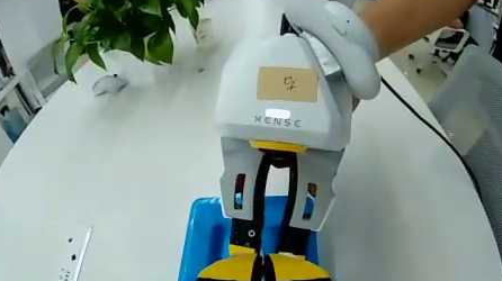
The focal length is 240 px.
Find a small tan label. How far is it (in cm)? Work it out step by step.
Pixel: (280, 83)
Endpoints: (258, 82), (317, 85)
Size in the image = √((317 − 258)² + (85 − 82)²) = 59 px
True size ≈ 2.5 cm
Distance from the camera = focal length × true size / size in the image = 240 × 2.5 / 59 = 10.2 cm
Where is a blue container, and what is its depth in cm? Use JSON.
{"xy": [207, 229], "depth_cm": 24.3}
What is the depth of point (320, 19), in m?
0.093
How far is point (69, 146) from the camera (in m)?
0.412
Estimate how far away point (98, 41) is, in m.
0.365
